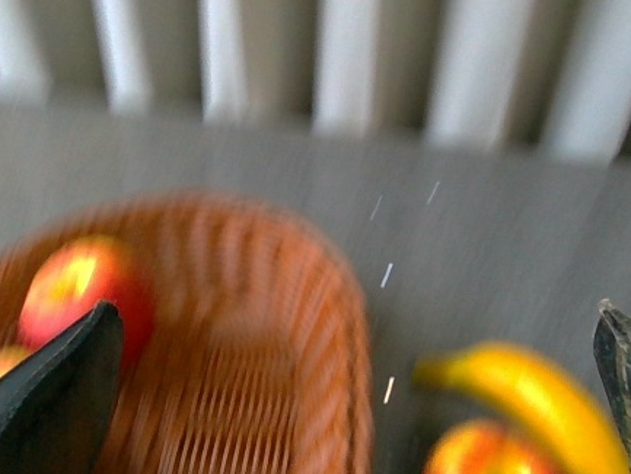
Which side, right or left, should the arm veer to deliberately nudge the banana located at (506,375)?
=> Right.
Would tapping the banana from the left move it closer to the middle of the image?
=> No.
